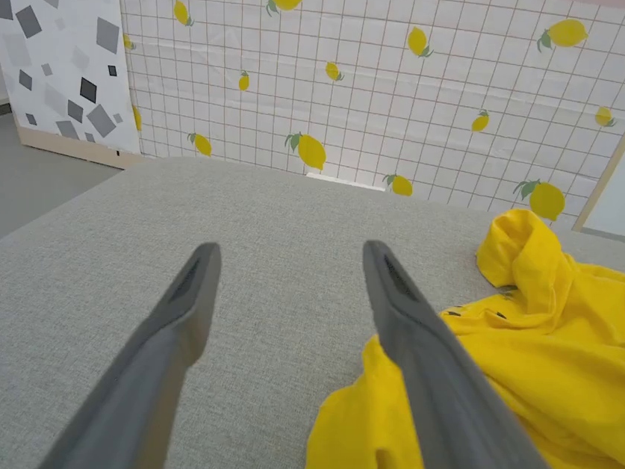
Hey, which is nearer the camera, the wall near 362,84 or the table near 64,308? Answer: The table
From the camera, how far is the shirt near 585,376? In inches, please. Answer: Approximately 7.7 inches
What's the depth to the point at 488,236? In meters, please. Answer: Approximately 0.330 meters
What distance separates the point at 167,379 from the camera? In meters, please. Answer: Approximately 0.068 meters
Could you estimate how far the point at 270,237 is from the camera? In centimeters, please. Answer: Approximately 34.8 centimeters
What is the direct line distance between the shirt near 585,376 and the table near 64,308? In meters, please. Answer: Approximately 0.330 meters
